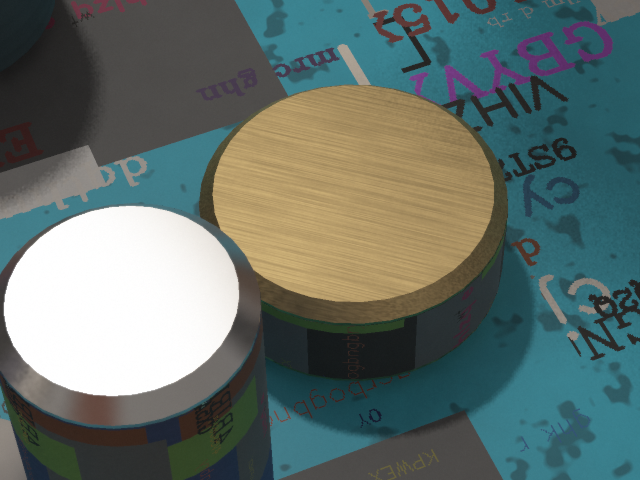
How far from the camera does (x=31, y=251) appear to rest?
34.6cm

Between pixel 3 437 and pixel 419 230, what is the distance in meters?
0.123

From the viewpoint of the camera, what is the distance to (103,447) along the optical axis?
33.2 centimetres

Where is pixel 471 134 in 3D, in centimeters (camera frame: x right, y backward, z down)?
(4.2, -49.5, -3.0)

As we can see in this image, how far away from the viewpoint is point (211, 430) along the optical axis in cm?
33.8

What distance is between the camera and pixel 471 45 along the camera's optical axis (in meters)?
0.564

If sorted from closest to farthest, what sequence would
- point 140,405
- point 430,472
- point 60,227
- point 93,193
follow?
point 140,405, point 60,227, point 430,472, point 93,193

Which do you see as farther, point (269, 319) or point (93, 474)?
point (269, 319)

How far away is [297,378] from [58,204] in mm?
95

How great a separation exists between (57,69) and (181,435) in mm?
252

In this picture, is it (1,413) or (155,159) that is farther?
(155,159)

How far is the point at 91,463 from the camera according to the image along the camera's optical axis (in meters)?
0.337

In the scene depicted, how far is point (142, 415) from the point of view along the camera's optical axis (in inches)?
12.82

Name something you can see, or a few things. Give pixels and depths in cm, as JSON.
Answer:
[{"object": "can", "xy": [362, 227], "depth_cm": 47.5}]

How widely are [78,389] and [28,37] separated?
0.251 m

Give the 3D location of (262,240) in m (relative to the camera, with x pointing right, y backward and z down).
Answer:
(-0.015, -0.472, 0.000)

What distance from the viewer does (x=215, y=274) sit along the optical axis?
342 mm

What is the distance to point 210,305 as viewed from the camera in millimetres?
337
